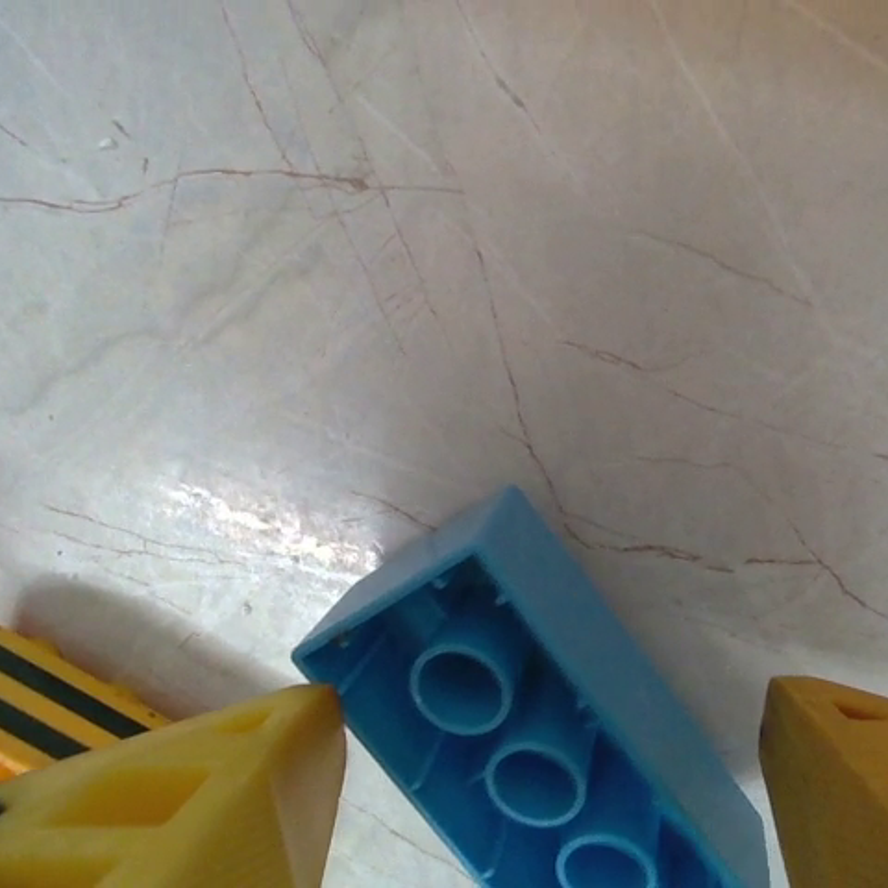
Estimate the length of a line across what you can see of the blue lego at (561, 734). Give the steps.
Physical size ≈ 3.6 cm
Edge pixels: (438, 830), (650, 666)
Size in pixels = √((650 − 438)² + (830 − 666)²) = 268 px
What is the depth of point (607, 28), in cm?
8.9
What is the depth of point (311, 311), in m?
0.104
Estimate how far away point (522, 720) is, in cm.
8.7
